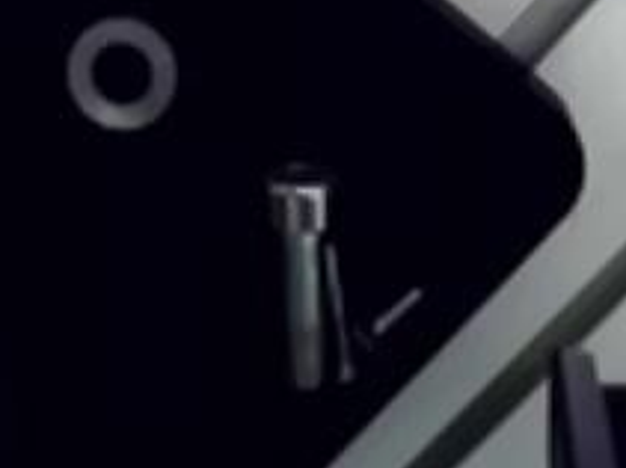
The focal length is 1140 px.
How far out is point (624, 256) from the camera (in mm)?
245

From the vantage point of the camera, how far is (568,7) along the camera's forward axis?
226 millimetres

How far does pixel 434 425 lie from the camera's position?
261 millimetres

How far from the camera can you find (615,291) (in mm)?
246

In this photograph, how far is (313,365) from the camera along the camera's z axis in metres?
0.241

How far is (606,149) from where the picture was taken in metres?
0.231

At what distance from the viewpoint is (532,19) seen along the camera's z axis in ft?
0.748

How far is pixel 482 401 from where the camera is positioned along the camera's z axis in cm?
26.0
